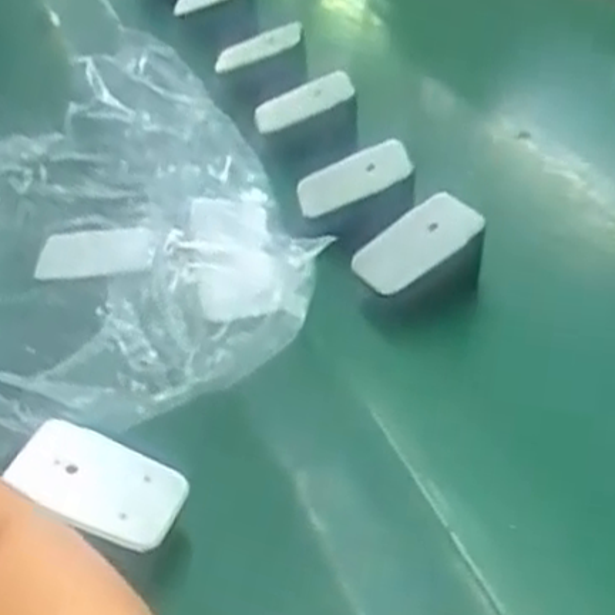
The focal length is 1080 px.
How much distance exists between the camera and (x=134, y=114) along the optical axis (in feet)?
2.015

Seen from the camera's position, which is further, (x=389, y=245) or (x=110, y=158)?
(x=110, y=158)

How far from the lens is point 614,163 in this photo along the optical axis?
85.9 centimetres

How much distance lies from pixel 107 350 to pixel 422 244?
0.558 feet

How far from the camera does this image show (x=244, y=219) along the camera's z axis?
58.4 cm

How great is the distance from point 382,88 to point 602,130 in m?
0.245

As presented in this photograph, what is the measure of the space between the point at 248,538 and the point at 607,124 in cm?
49.9

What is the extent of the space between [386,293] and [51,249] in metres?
0.194

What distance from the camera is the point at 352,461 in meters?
0.468

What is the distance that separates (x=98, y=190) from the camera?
0.662 metres

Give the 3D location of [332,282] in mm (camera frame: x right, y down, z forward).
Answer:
(13, -13, 562)

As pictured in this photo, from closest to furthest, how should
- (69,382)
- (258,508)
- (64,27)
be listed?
(258,508)
(69,382)
(64,27)

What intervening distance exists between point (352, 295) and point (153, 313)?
0.107 meters

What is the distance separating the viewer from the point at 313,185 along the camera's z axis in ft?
2.148

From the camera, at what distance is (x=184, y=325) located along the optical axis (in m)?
0.516

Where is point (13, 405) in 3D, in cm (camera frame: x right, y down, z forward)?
(-13.6, 4.5, 50.0)

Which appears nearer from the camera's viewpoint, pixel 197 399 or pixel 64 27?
pixel 197 399

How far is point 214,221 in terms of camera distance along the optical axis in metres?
0.585

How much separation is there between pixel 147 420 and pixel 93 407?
28 millimetres

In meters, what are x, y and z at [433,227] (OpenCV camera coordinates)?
(0.065, -0.042, 0.561)

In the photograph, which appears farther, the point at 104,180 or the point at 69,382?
the point at 104,180

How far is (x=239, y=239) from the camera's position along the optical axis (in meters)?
0.570

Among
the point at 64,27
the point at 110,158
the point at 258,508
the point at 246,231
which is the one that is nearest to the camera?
the point at 258,508
